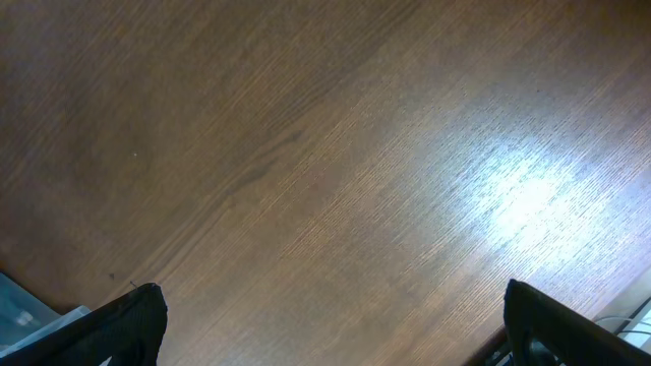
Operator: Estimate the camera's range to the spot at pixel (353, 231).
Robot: Estimated at 34.4 cm.
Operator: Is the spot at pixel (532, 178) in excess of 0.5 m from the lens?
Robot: no
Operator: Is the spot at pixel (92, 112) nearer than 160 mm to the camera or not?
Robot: no
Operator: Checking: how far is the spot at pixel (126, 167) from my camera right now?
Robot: It's roughly 32.7 cm from the lens.
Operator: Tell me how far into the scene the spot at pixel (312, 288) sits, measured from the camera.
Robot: Roughly 35.1 cm.
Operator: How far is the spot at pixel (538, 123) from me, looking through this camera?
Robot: Maybe 33.3 cm.
